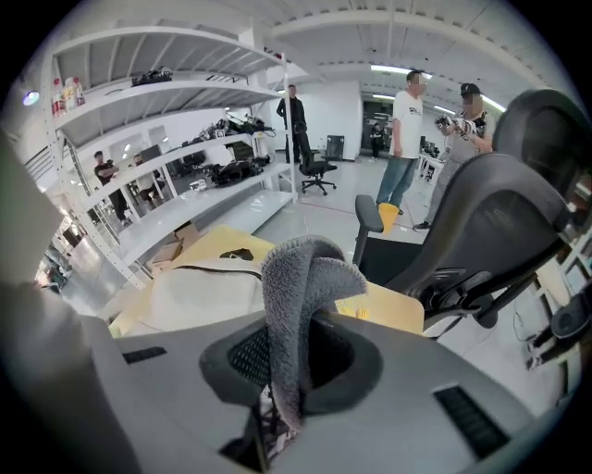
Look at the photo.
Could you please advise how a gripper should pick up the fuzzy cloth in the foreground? Pinch a raised fold of the fabric gently and lift it slowly so that it doesn't snag.
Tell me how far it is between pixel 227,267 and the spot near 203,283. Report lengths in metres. 0.05
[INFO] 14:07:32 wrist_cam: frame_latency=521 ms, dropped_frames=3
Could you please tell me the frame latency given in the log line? 521 ms
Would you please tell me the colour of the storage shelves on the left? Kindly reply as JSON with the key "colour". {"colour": "white"}
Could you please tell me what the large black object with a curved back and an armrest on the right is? It is an office chair.
